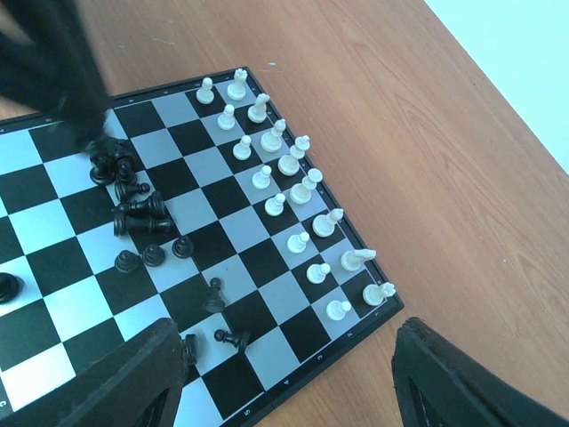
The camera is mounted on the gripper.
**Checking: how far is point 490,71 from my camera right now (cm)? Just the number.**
52.5

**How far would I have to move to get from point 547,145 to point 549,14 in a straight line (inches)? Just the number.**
6.7

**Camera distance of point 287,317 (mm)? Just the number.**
265

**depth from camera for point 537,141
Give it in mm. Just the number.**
501

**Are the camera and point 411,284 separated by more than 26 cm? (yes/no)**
Yes.

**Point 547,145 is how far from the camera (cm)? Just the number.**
50.0

